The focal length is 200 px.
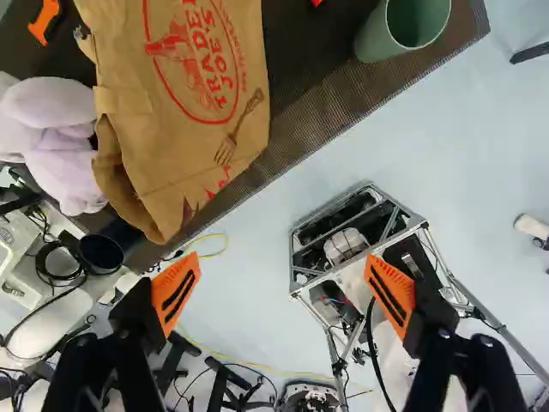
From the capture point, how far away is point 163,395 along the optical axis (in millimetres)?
1429

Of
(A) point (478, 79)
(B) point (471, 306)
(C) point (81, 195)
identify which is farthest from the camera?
(A) point (478, 79)

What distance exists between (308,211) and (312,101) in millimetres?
860

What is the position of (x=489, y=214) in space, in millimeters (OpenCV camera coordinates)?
(1337, 1, 1285)

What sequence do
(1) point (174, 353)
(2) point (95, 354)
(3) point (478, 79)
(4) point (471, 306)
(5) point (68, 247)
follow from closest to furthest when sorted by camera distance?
(2) point (95, 354) → (4) point (471, 306) → (5) point (68, 247) → (3) point (478, 79) → (1) point (174, 353)

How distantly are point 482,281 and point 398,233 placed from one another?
144.1cm

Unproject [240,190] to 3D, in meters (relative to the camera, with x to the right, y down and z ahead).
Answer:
(-0.110, -0.064, 0.548)

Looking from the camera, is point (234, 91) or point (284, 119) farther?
point (284, 119)

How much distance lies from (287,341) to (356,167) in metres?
1.537

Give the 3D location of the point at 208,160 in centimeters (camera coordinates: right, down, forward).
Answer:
(-10.3, -7.7, 29.0)

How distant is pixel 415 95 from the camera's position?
1.023 metres

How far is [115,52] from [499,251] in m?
2.107

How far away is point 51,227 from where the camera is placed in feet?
2.438

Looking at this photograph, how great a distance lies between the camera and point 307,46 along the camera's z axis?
41.6cm

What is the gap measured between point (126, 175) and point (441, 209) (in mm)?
1581

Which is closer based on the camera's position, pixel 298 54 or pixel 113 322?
pixel 113 322

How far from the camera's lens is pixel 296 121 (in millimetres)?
477

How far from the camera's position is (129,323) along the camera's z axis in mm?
103

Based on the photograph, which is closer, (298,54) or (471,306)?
(298,54)

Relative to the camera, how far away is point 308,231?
1191mm

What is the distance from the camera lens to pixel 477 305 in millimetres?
642

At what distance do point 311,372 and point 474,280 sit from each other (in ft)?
5.245

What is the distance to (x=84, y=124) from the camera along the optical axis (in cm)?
40.5
